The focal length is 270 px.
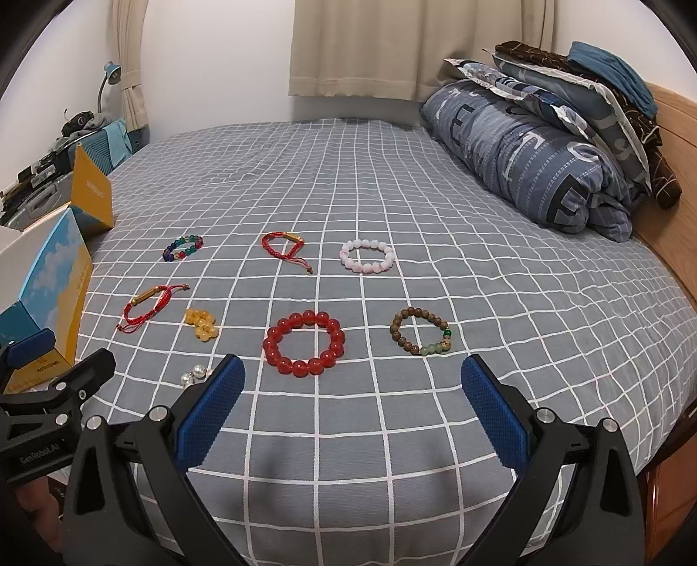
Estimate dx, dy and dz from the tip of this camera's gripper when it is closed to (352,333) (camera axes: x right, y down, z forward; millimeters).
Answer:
(-5, 11, 126)

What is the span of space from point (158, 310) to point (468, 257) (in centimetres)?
41.0

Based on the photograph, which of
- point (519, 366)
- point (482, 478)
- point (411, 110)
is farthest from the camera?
point (411, 110)

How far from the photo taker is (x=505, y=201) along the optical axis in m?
0.610

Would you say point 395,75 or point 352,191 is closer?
point 352,191

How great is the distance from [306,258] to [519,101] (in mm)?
686

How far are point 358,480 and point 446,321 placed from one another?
18.3 centimetres

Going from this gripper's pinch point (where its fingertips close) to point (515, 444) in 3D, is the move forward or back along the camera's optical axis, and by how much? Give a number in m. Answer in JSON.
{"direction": "back", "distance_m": 0.069}

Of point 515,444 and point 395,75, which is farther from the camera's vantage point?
point 395,75

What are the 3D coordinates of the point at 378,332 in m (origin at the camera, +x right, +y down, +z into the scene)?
(0.022, 0.047, 0.257)

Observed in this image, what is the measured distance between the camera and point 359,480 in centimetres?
14.5

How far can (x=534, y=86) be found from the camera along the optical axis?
416 mm

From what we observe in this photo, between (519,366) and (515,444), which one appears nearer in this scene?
(515,444)

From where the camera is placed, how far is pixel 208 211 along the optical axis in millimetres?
456

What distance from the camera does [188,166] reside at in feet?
2.392

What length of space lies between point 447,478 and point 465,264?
0.901 ft

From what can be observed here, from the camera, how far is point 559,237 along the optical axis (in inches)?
17.04

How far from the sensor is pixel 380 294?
0.970 feet

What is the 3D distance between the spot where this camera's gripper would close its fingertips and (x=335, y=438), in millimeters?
87

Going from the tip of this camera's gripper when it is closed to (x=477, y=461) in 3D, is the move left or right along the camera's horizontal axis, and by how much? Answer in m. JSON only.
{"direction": "right", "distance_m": 0.087}

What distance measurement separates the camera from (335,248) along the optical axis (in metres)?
0.359

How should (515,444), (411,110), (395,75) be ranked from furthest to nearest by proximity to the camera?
(411,110), (395,75), (515,444)

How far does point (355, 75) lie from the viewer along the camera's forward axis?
820mm

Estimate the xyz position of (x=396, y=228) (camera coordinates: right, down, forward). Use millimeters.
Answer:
(65, -87, 417)

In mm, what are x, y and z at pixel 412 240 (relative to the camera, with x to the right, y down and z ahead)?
(84, -64, 388)

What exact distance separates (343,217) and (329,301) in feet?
0.674

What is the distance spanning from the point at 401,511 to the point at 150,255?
45.1 centimetres
